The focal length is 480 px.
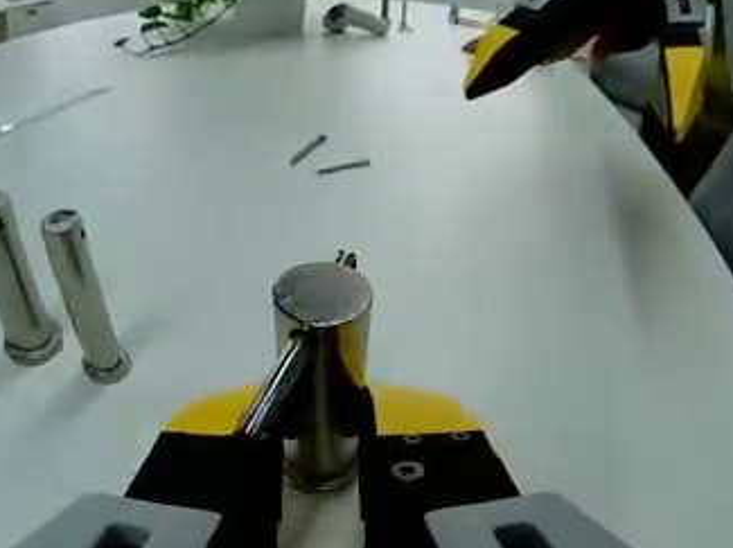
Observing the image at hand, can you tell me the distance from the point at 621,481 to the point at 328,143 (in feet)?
0.959

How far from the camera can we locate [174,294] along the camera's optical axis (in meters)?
0.191

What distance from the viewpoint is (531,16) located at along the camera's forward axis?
219 mm

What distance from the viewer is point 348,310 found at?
0.091 metres

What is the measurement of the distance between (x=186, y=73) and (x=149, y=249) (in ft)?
1.239

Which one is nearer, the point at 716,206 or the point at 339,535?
the point at 339,535

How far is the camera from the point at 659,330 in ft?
0.637

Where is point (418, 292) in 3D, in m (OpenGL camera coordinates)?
(0.023, -0.008, -0.211)

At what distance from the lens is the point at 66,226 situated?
11.5 cm

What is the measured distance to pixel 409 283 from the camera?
0.708 ft

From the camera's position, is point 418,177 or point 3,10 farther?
point 3,10

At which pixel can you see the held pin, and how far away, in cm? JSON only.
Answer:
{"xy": [328, 348], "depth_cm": 9.0}

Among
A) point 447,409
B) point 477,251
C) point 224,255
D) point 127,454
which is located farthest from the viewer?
point 477,251

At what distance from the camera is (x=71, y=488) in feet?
0.369

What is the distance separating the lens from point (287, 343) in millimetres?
93

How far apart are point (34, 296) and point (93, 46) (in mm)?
736

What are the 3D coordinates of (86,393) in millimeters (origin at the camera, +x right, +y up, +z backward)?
(-95, -46, -142)

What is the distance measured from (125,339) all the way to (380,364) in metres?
0.097
